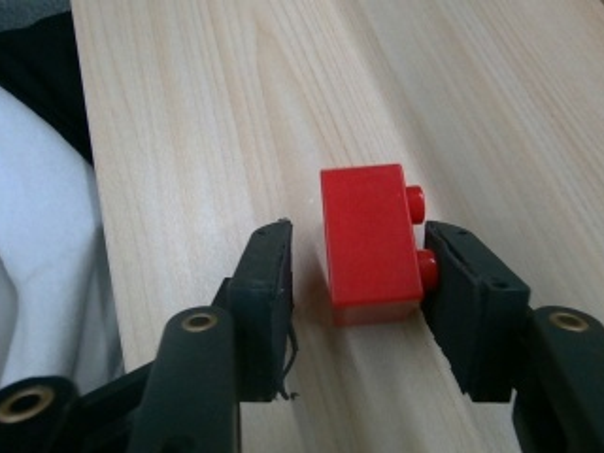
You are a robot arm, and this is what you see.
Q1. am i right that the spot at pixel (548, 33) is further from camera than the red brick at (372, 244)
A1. Yes

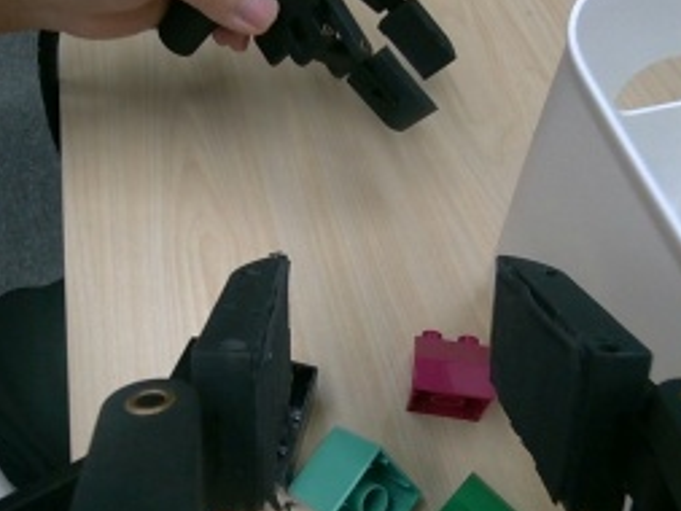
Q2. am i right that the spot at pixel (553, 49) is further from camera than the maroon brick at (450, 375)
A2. Yes

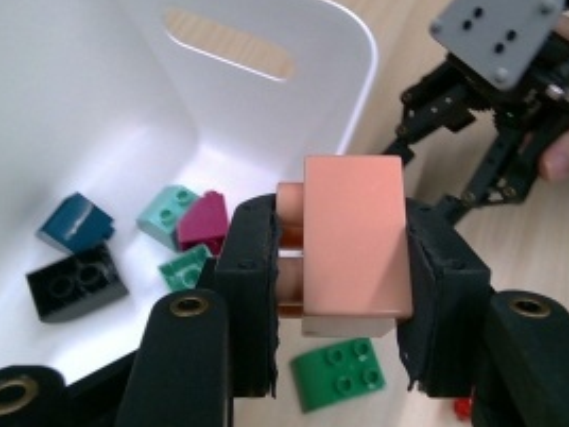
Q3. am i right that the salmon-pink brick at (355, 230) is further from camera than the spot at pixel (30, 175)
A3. No

